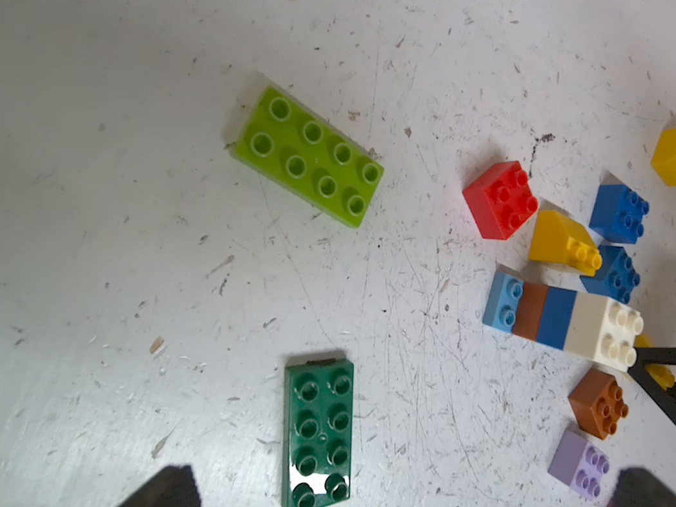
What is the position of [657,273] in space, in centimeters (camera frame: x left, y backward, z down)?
(-26.9, -32.5, 1.6)

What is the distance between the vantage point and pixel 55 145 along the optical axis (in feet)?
0.556

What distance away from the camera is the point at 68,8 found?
0.168 meters

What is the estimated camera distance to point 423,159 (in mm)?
229

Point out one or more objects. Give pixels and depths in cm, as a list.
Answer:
- brown square brick (599, 402): 27.5 cm
- dark green oblong brick (318, 438): 20.6 cm
- lime green oblong brick (308, 154): 19.5 cm

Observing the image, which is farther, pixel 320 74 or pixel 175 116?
pixel 320 74

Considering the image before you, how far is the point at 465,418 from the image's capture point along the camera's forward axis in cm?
25.3

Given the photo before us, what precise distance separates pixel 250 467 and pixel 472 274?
14.8 centimetres

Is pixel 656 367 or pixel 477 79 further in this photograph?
pixel 656 367

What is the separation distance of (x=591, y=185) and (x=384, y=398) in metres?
0.203

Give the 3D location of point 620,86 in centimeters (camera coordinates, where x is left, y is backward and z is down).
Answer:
(-21.0, -29.1, -11.6)

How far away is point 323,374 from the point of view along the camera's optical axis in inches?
8.07

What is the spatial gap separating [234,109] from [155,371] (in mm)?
105

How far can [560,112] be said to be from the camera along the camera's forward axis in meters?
0.268

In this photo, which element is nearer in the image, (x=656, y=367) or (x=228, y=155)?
(x=228, y=155)

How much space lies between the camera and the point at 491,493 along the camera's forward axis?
0.265m

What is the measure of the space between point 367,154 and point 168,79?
0.089 metres

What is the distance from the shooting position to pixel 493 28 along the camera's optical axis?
0.241 m
